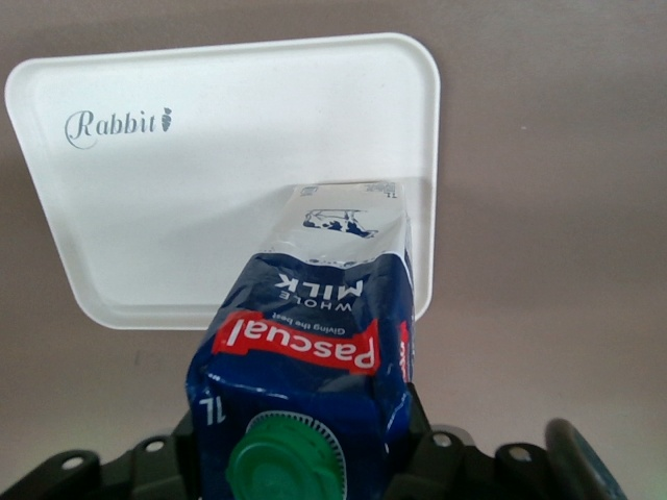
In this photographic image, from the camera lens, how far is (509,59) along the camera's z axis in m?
0.25

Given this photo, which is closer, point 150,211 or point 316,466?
point 316,466

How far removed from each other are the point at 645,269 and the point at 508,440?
18.7 cm

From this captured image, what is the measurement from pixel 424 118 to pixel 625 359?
0.25 m

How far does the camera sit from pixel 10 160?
299 millimetres

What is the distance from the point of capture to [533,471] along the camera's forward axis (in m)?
0.10

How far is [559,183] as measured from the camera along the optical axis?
0.27 metres

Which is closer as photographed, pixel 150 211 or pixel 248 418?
pixel 248 418

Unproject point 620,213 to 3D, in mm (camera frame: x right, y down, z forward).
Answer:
(196, -27, 275)

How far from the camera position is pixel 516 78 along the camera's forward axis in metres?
0.25

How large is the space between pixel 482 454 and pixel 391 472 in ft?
0.09

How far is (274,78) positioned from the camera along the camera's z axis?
0.26 metres

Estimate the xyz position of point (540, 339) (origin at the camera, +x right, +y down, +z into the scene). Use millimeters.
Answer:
(162, 70, 318)

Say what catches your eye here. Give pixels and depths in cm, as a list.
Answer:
- milk [314, 333]: 12.8 cm

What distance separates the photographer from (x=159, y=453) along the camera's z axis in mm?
108

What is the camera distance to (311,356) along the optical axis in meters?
0.12

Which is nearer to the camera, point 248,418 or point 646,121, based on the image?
point 248,418

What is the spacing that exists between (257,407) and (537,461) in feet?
0.24
